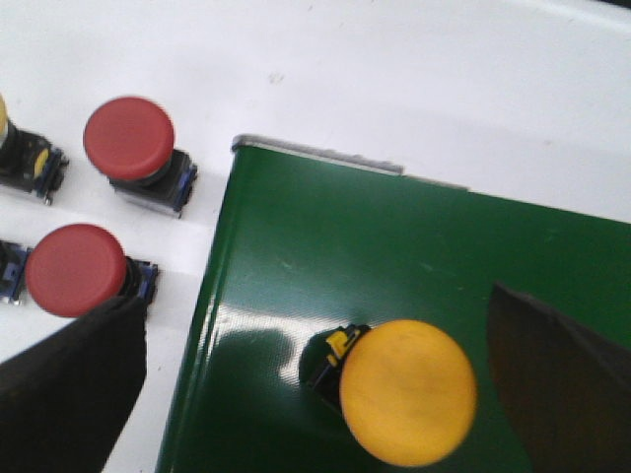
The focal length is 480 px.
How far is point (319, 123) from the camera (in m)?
0.305
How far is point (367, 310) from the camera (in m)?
0.211
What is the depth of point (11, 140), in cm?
22.9
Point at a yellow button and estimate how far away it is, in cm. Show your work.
Pixel: (408, 393)
Edges: (340, 393), (476, 393)
Size in the image = 476 − 340 = 136 px
Physical size ≈ 3.7 cm
Distance = focal length × physical size ÷ size in the image = 480 × 3.7 ÷ 136 = 13.1 cm
